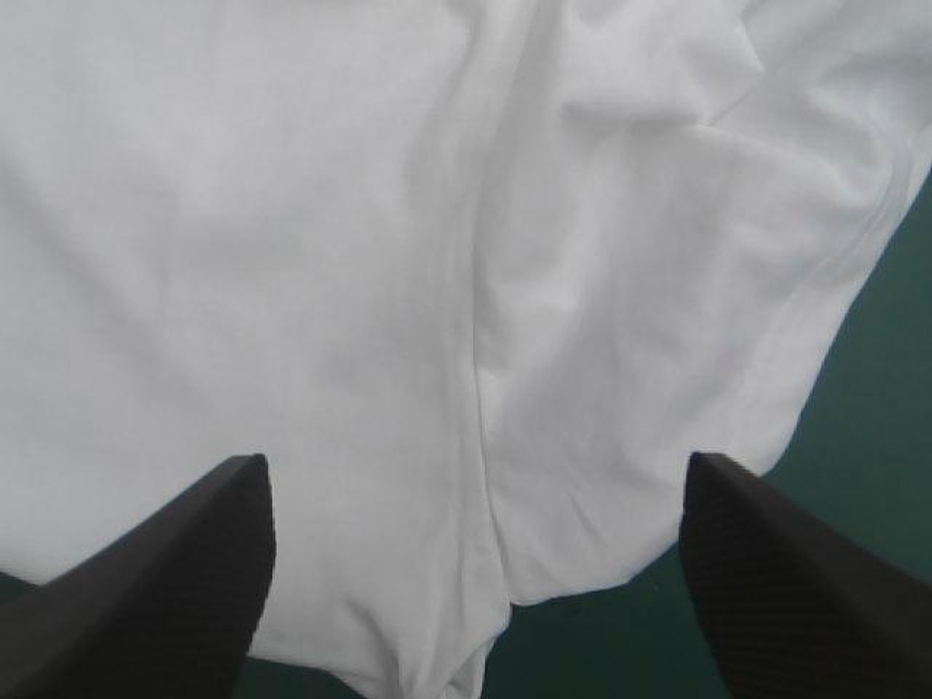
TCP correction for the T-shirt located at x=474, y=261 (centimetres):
right: 0.1, up: 1.4
